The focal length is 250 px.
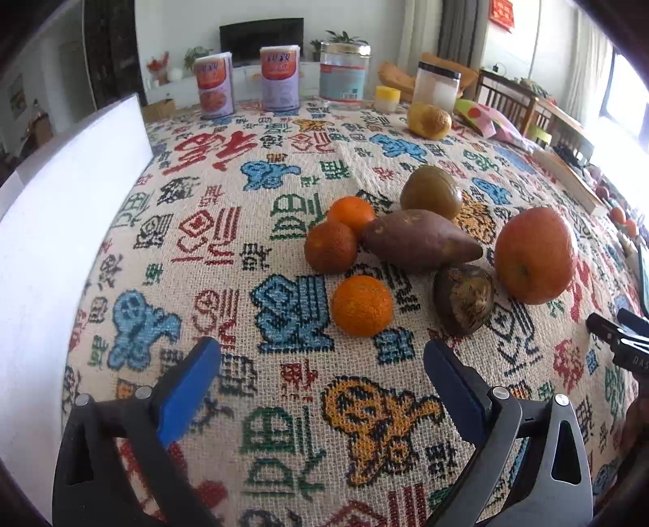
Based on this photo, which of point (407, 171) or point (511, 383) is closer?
point (511, 383)

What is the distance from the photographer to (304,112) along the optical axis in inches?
14.12

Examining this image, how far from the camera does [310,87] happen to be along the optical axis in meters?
2.12

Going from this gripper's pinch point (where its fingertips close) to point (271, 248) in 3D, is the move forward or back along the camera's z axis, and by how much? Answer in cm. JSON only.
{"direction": "forward", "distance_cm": 3.8}

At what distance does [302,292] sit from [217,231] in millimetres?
85

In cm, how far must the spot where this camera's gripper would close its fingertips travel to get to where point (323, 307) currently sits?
1.6

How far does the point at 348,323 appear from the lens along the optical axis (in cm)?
12.1

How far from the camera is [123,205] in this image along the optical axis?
20.1 cm

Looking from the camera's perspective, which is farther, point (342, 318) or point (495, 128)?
point (495, 128)

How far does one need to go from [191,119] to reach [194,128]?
0.08 m

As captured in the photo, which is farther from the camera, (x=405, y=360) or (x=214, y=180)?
(x=214, y=180)

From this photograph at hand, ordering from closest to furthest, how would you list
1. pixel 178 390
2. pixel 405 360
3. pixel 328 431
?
pixel 178 390, pixel 328 431, pixel 405 360

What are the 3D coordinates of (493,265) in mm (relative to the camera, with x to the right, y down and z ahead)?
(138, -2, 167)

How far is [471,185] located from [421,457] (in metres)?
0.27

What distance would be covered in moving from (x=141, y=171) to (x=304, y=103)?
0.32m

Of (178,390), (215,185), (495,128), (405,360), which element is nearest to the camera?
(178,390)

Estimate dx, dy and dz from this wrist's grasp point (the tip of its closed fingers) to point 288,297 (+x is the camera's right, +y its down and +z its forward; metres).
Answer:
(-0.019, -0.018, 0.014)

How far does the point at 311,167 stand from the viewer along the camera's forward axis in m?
0.24

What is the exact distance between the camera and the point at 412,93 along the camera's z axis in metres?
1.45

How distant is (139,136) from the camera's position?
219 millimetres

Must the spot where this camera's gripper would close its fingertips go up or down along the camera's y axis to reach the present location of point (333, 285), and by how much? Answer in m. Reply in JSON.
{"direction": "up", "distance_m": 0.024}

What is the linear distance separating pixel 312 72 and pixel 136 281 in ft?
9.03

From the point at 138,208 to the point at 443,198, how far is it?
0.893 ft

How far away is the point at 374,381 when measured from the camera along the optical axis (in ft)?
0.38

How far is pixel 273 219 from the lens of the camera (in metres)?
0.19

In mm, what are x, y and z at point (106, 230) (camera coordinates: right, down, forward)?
(-206, -36, 173)

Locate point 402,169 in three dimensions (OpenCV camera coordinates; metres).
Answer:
(0.088, -0.107, 0.246)
